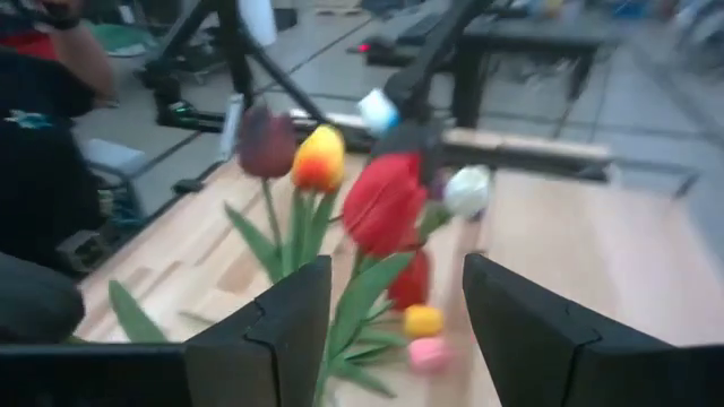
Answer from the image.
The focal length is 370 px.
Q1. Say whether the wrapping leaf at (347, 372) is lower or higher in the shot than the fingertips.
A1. lower

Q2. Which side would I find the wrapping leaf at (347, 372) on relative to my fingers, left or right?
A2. left

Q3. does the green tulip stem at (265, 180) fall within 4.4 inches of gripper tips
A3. no

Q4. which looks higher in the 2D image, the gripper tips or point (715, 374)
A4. the gripper tips

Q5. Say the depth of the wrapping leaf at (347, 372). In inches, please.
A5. 15.9 inches

